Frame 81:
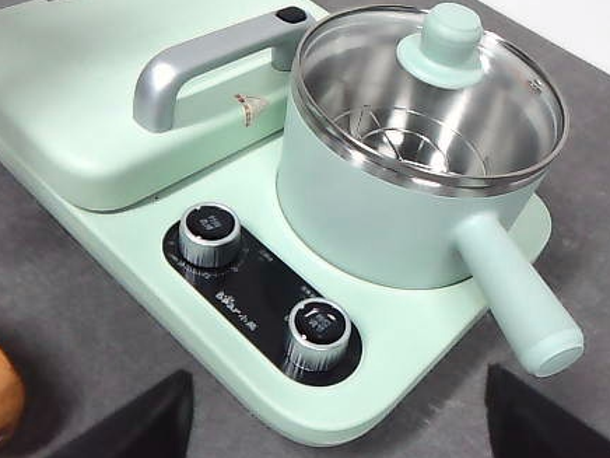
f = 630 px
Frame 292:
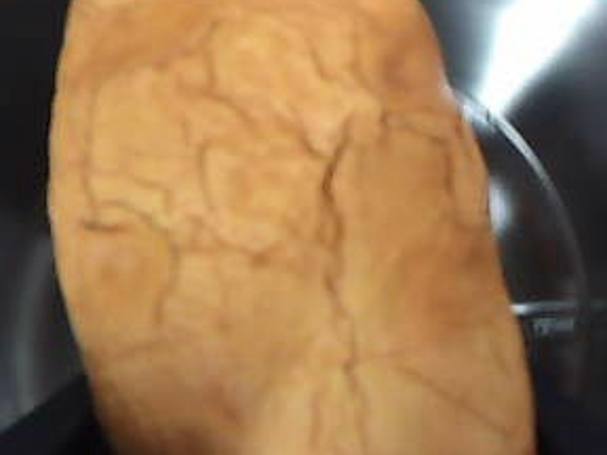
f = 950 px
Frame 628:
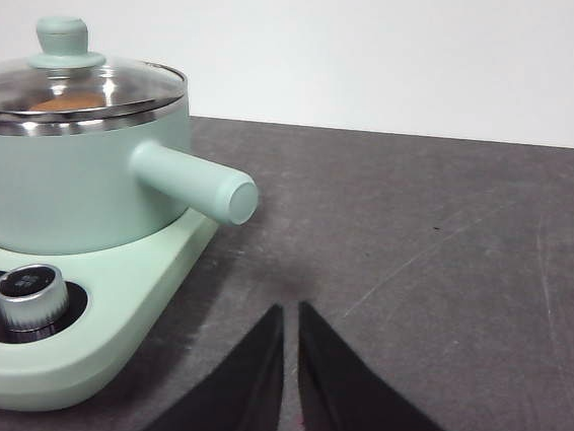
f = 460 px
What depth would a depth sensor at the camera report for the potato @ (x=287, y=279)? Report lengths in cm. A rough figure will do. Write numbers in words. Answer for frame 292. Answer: ten centimetres
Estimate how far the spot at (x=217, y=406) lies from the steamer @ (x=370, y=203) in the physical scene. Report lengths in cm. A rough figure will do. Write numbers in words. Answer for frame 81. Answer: fifteen centimetres
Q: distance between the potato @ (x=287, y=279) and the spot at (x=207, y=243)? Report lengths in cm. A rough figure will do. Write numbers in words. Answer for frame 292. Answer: one centimetre
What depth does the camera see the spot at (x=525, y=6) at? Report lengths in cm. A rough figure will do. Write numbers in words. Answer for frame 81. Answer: seventy-three centimetres
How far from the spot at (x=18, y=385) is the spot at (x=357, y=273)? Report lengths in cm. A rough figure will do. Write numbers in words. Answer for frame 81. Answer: eighteen centimetres
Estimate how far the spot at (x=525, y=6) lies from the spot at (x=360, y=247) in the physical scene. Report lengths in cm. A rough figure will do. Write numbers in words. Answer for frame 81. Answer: fifty-two centimetres
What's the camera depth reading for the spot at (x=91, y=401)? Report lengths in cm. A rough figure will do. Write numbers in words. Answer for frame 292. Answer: eleven centimetres
